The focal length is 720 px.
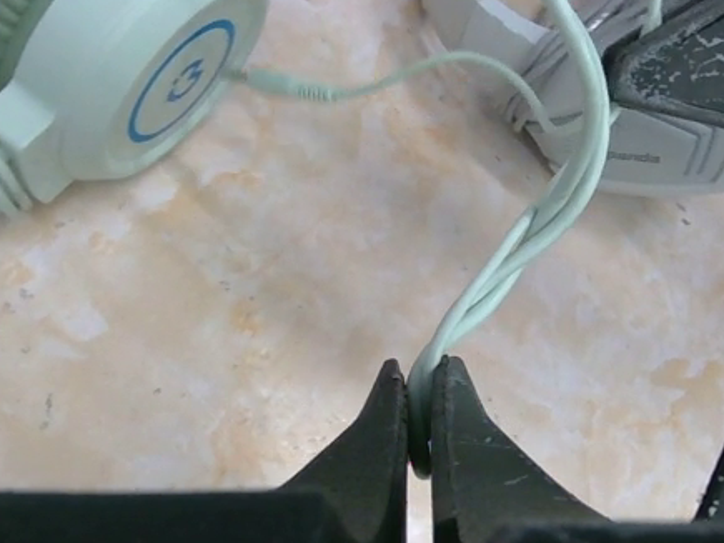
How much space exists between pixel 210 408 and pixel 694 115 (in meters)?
0.184

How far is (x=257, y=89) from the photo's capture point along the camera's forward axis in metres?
0.321

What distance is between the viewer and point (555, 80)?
31.3 centimetres

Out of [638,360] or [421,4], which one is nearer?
[638,360]

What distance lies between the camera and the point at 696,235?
396 mm

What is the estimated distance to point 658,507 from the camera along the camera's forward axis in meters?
0.313

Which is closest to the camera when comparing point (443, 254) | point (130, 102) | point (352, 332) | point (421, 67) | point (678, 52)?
point (678, 52)

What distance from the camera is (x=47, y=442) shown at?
23.7 cm

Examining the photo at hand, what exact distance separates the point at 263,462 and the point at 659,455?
0.615 ft

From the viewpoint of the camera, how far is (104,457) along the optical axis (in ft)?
0.789

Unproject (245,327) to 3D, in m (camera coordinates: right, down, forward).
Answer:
(-0.043, 0.021, 0.276)

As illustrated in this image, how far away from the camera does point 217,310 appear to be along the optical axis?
0.275m

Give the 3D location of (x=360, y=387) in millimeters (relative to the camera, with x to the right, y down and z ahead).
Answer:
(0, 45, 283)

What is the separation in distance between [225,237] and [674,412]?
0.228 meters

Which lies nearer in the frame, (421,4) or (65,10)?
(65,10)

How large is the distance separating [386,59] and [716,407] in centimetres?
24.2

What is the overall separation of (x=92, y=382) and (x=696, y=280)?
1.005ft

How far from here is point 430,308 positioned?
31.0 centimetres

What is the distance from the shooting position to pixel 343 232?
1.015ft

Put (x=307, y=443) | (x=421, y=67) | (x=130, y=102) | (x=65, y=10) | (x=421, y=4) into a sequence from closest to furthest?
1. (x=65, y=10)
2. (x=130, y=102)
3. (x=307, y=443)
4. (x=421, y=67)
5. (x=421, y=4)

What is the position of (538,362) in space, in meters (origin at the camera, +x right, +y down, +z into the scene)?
(0.080, 0.041, 0.320)

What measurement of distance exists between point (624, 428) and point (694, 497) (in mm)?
48

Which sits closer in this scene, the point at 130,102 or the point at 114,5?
the point at 114,5
